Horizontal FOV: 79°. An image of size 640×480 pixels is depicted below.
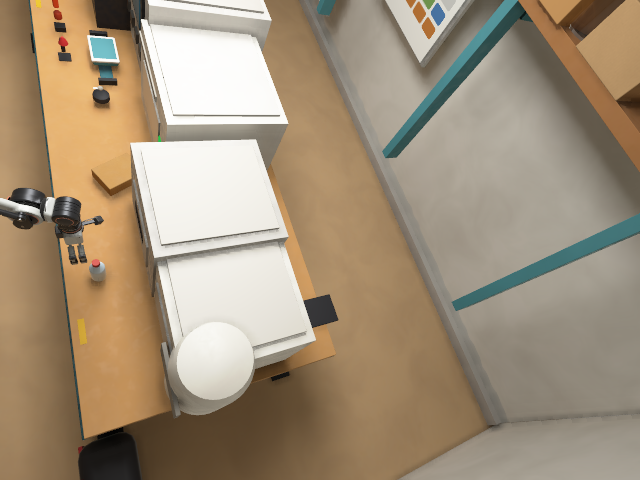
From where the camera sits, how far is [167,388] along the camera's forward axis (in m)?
1.39

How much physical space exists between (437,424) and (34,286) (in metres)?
2.70

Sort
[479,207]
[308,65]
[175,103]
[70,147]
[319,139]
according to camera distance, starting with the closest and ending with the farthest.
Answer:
1. [175,103]
2. [70,147]
3. [479,207]
4. [319,139]
5. [308,65]

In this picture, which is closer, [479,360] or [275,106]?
[275,106]

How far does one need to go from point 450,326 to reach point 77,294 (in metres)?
2.55

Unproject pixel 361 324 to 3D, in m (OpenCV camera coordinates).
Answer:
(0.305, 0.620, 2.872)

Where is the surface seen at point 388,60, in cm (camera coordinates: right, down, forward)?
(59.4, -155.7, 339.5)

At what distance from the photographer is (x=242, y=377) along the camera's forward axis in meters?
1.25

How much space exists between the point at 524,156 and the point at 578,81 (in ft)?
3.05

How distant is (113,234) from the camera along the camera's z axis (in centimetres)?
171.4

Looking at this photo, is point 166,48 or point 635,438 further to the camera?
point 635,438

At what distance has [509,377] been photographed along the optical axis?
278.9cm

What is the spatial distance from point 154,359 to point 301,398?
1.19 m

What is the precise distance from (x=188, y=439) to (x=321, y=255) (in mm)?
1491

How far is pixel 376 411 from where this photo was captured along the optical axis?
8.612ft

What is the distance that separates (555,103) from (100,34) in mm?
2570

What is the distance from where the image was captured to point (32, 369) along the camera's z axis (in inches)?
79.92

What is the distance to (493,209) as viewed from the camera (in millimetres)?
2701

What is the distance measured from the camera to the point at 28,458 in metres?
1.88

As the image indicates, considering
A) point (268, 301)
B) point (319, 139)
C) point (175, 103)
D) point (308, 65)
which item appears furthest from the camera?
point (308, 65)

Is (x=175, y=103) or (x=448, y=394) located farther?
(x=448, y=394)

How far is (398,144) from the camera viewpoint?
255.2cm

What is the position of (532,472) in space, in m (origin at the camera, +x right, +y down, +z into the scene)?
(1.009, 1.103, 1.857)
